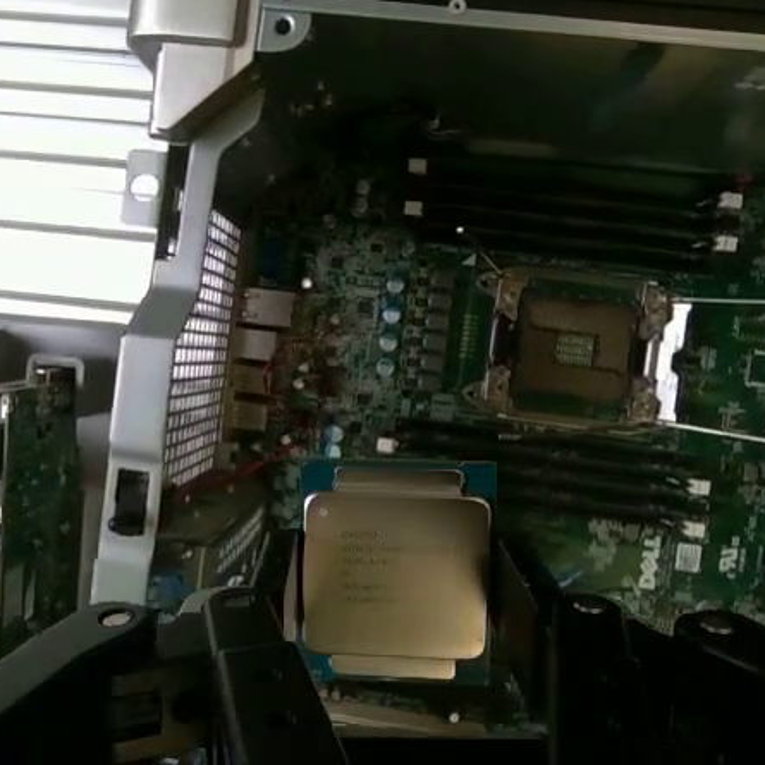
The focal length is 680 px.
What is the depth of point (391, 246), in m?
0.350
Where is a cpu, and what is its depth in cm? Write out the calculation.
Location: (394, 573)
Opposite edges: (387, 680), (390, 462)
Size in the image = √((390 - 387)² + (680 - 462)²) = 218 px
True size ≈ 4.4 cm
Depth = focal length · true size / size in the image = 680 · 4.4 / 218 = 13.7 cm
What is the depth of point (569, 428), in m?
0.339
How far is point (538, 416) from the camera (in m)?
0.340
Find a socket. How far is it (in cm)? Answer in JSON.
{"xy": [566, 348], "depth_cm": 33.7}
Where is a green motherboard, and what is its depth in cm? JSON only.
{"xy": [397, 310], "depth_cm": 34.2}
